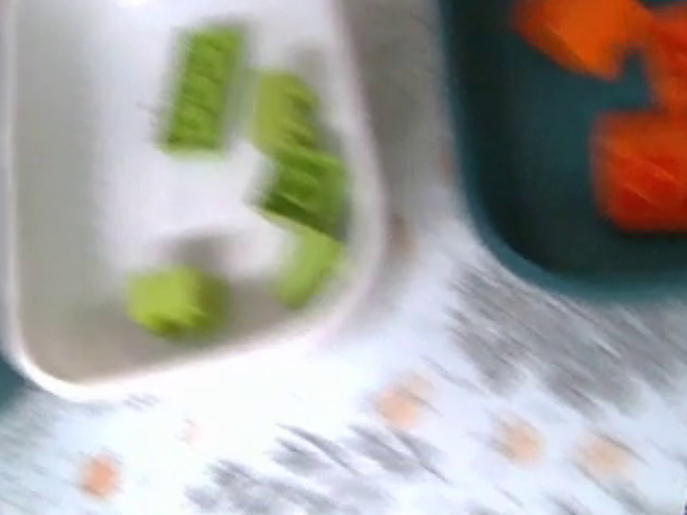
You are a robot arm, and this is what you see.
Weighing the spot at [613, 452] against the spot at [42, 402] for camera distance, the nearer is the spot at [613, 452].
From the lens, the white tub at [101, 38] is about 433 mm away.
The spot at [225, 271] sits 381 mm from the camera.
From the viewpoint, the spot at [79, 136] is farther than the spot at [474, 260] by approximately 60 mm.
From the viewpoint of this photo, the spot at [515, 221] is 338 mm away.
The z-distance from the camera to the spot at [644, 55] is 344 mm.
